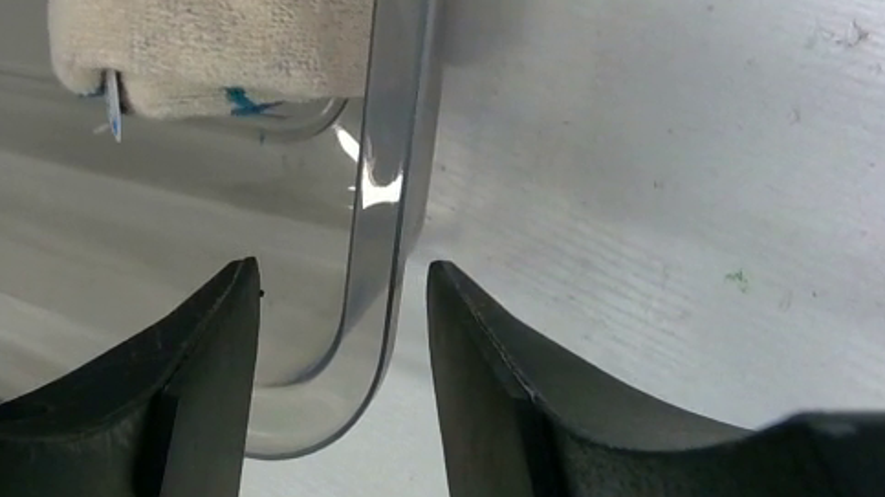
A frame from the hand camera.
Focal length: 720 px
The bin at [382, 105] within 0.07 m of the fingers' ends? Yes.
